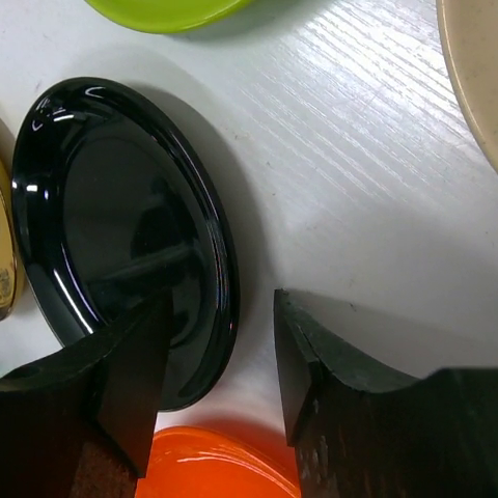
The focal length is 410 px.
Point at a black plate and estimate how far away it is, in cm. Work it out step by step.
Pixel: (120, 223)
Endpoints: (68, 80), (182, 407)
Size in pixels = √((182 − 68)² + (407 − 80)²) = 346 px
Physical size ≈ 14.3 cm
Depth = focal length × physical size / size in pixels = 410 × 14.3 / 346 = 16.9 cm
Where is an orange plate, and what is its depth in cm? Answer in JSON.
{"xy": [194, 462], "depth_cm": 19.7}
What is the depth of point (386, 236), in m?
0.122
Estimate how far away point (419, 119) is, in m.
0.109
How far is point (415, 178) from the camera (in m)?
0.113
